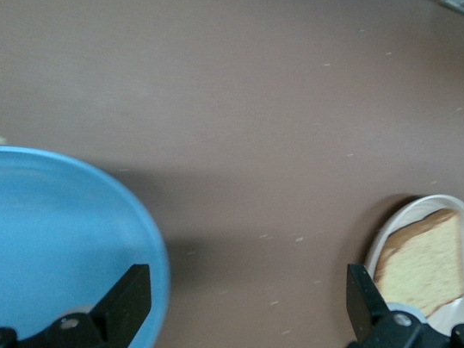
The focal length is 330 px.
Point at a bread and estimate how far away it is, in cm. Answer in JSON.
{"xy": [419, 265], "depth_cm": 37.4}
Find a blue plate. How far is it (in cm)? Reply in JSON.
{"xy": [71, 227], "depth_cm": 23.4}
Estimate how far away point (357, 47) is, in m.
0.352
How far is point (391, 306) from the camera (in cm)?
35.2
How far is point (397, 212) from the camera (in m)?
0.372
